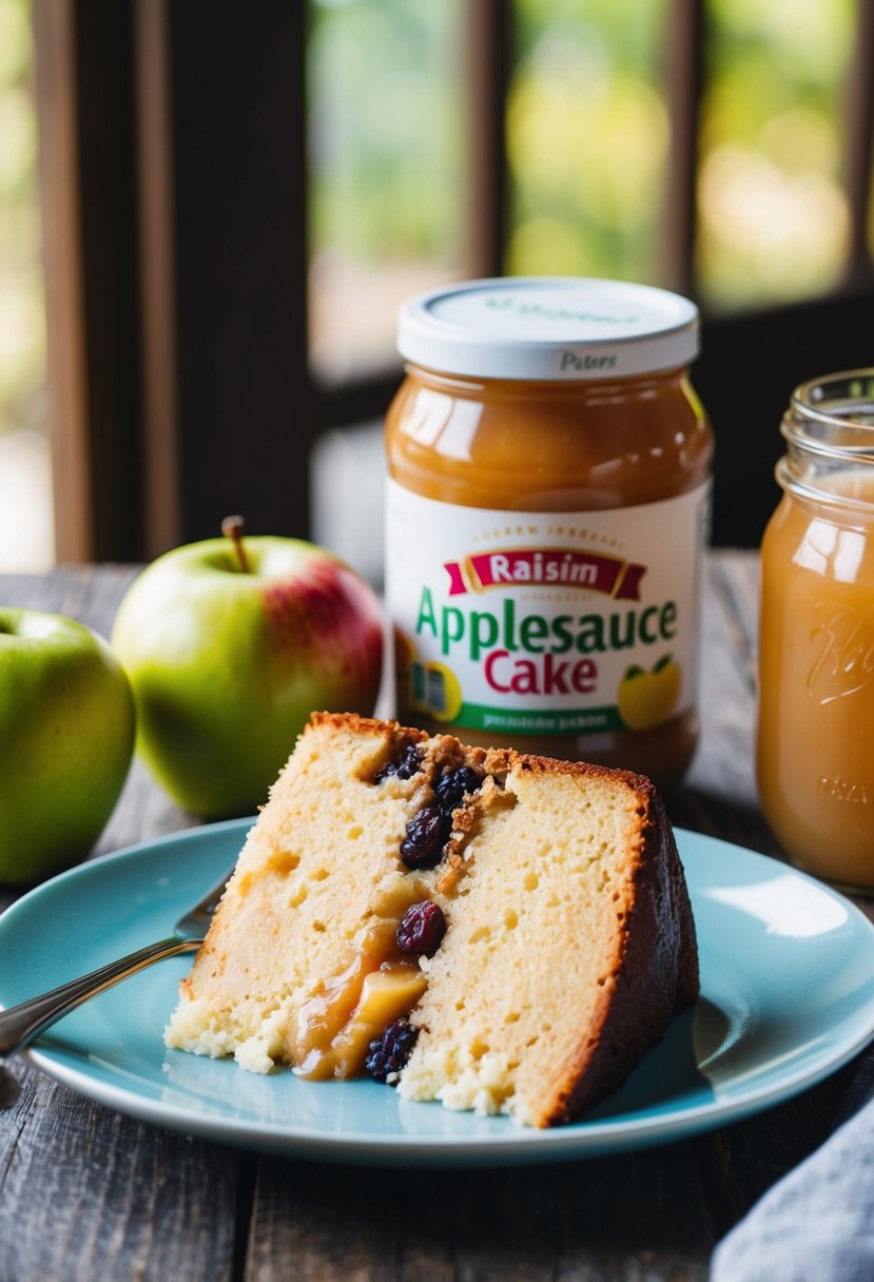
the green apple located at (243, 660) depth from viewpoint (m) = 0.66
which farther the jar lid located at (548, 330) vs the slice of cake located at (446, 925) = jar lid
closer: the jar of applesauce located at (547, 520) or the point at (419, 1070) = point at (419, 1070)
distance from the jar lid located at (548, 330) to the slice of cake located at (446, 925) (m) = 0.18
the point at (707, 1076) distance to camera (m) = 0.52
measured depth of the point at (699, 857) (m) = 0.61
